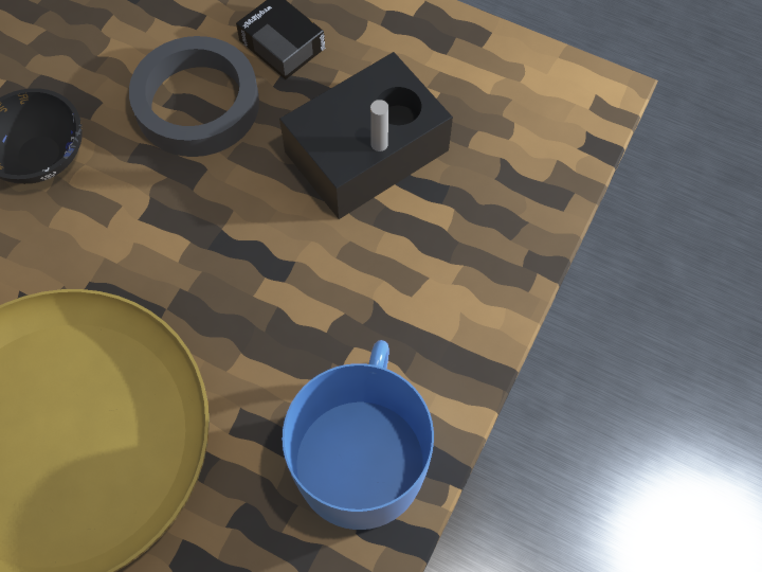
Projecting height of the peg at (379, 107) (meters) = 0.047
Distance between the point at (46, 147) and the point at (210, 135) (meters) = 0.138
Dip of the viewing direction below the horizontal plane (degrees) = 65
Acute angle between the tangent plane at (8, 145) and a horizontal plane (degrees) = 37
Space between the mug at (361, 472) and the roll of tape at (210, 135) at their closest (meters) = 0.224
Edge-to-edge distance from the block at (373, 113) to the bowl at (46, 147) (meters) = 0.156
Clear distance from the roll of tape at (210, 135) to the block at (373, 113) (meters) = 0.037
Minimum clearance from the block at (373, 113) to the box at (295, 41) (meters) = 0.059
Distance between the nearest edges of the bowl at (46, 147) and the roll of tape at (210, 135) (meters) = 0.040
